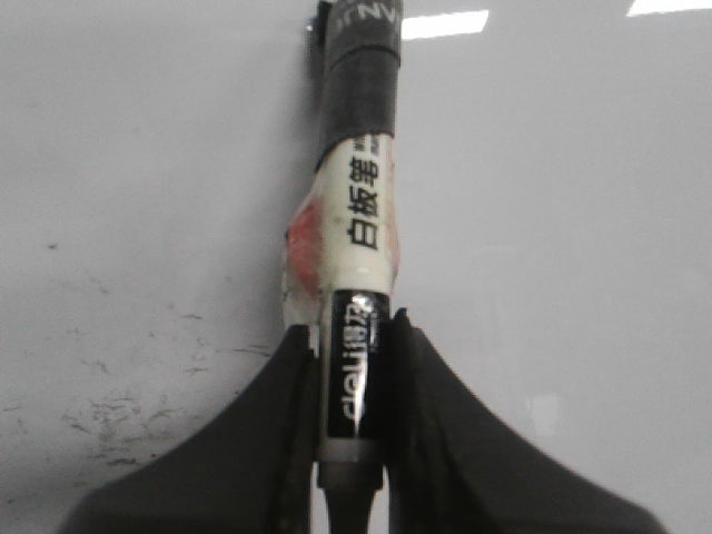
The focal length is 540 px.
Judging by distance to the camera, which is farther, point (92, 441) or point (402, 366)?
point (92, 441)

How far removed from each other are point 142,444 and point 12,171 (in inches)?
3.62

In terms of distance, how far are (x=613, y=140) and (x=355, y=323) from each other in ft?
0.365

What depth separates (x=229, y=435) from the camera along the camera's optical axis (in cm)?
7.5

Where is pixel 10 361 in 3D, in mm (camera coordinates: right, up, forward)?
(-102, -35, 162)

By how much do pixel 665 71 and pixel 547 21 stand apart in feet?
0.140

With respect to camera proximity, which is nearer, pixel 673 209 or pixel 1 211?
pixel 1 211

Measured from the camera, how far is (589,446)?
0.208 metres

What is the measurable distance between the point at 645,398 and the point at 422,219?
0.115 meters

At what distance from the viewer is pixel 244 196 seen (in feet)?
0.520

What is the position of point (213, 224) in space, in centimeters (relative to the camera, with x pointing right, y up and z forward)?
(-4.2, 0.5, 16.0)

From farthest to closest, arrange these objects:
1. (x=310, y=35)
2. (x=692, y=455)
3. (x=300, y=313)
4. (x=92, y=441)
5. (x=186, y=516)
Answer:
(x=692, y=455) > (x=92, y=441) > (x=310, y=35) > (x=300, y=313) > (x=186, y=516)

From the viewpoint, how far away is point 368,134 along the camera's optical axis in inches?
5.16

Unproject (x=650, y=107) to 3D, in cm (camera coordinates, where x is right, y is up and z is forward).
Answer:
(9.1, 4.2, 17.2)

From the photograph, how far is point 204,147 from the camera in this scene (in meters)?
0.153

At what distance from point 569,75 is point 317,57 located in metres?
0.075

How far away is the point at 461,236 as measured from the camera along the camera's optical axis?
0.571 feet

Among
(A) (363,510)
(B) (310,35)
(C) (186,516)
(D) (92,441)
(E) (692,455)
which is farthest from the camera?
(E) (692,455)

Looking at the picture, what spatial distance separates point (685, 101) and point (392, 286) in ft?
0.398

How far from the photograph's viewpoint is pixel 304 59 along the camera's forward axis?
0.150m

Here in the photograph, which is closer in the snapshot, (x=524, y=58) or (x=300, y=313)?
(x=300, y=313)

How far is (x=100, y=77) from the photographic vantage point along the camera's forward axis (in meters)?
0.143

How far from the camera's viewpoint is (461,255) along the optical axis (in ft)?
0.577
